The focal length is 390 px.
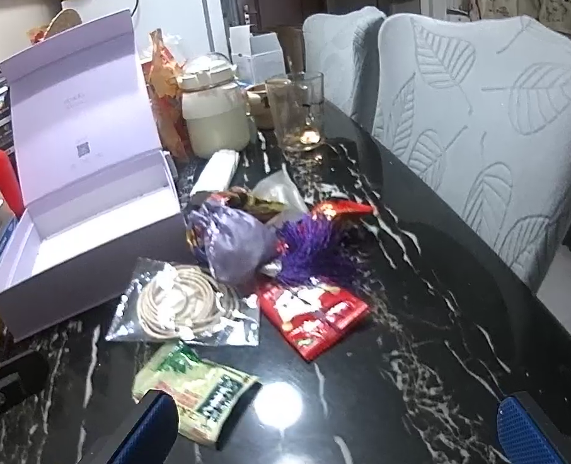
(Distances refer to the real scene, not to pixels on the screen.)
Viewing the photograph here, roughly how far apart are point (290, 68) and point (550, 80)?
0.83 metres

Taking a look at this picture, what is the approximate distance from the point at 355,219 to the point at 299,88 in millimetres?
253

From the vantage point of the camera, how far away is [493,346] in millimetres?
233

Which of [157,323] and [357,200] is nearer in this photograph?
[157,323]

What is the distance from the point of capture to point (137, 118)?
1.702 ft

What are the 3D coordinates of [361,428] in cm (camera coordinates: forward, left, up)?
(20.4, -4.3, -11.5)

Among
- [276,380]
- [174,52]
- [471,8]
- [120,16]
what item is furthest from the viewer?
[471,8]

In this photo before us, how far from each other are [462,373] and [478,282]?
96mm

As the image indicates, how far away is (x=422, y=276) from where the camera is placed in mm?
307

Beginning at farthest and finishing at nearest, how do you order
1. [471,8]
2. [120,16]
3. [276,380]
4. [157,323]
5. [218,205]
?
[471,8], [120,16], [218,205], [157,323], [276,380]

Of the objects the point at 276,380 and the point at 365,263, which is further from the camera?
the point at 365,263

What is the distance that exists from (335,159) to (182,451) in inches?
16.68

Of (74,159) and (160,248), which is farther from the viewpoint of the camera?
(74,159)

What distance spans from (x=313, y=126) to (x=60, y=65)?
1.382 feet

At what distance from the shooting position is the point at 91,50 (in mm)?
518

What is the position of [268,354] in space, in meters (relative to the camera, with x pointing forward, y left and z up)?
(0.266, 0.013, -0.086)

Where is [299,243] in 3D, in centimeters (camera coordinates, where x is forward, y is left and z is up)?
(33.2, -1.2, -1.0)

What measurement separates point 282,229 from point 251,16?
3.93 meters

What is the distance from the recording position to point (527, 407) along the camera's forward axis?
82 mm

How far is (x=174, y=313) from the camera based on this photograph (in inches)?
11.71

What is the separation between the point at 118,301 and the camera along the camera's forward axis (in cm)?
34.8

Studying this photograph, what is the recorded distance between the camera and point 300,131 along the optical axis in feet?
1.83

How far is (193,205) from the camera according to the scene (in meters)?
0.48
